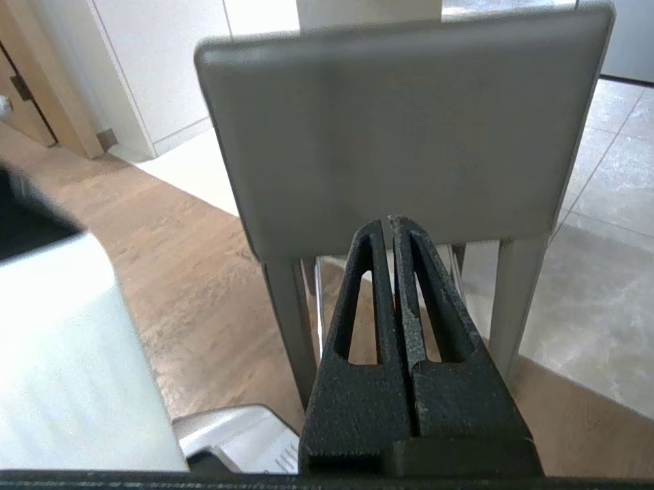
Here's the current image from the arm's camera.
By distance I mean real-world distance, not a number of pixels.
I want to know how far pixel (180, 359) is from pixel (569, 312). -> 96.9 cm
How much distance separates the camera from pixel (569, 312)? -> 104.9 cm
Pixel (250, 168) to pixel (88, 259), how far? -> 26.3 cm
